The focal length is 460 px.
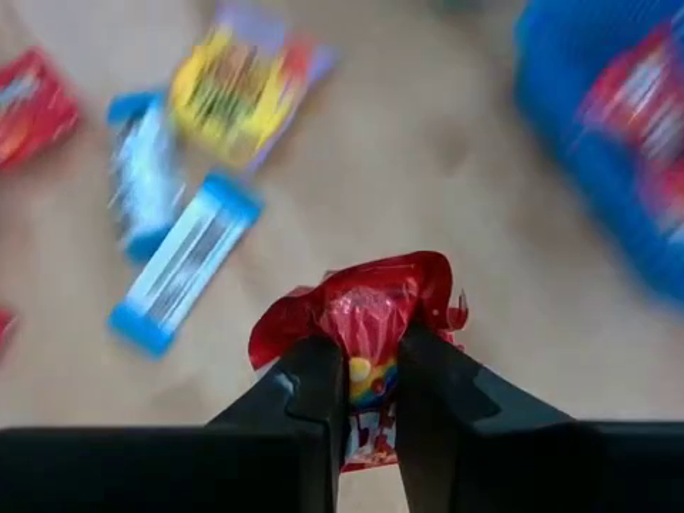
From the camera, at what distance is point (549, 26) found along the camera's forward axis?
198 millimetres

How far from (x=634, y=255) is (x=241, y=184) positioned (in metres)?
0.191

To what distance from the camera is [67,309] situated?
0.243 m

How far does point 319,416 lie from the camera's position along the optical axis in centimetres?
6.0

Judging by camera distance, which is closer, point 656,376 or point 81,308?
point 656,376

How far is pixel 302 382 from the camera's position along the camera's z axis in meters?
0.069

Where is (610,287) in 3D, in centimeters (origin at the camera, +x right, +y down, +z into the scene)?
(12.8, 1.5, 22.5)

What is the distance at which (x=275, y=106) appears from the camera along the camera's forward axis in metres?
0.237

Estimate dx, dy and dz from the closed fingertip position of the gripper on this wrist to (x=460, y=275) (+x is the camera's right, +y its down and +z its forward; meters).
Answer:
(0.051, -0.009, 0.121)

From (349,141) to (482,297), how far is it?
10.4cm

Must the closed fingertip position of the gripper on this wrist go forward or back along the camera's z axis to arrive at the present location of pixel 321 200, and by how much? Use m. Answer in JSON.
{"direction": "forward", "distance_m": 0.132}

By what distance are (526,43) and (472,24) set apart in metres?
0.072

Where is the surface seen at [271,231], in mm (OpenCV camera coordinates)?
(-37, -13, 241)

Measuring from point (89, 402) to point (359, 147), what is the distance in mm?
194

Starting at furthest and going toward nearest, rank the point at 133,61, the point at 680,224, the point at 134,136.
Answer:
the point at 133,61 → the point at 134,136 → the point at 680,224

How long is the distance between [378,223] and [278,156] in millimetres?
64

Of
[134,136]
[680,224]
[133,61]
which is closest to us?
[680,224]

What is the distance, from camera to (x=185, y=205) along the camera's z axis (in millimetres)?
245

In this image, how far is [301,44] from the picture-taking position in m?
0.240

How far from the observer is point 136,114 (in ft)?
0.781

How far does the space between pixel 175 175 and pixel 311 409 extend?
8.29 inches

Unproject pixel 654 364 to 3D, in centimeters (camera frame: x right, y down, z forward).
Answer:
(14.5, 5.0, 21.8)

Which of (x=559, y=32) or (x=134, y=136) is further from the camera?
(x=134, y=136)

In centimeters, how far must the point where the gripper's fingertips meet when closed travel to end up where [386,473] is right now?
14.0

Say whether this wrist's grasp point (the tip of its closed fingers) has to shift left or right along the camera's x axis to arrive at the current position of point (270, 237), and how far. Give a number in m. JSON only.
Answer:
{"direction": "left", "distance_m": 0.045}

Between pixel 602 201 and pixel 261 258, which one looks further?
pixel 261 258

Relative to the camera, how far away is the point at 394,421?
92 mm
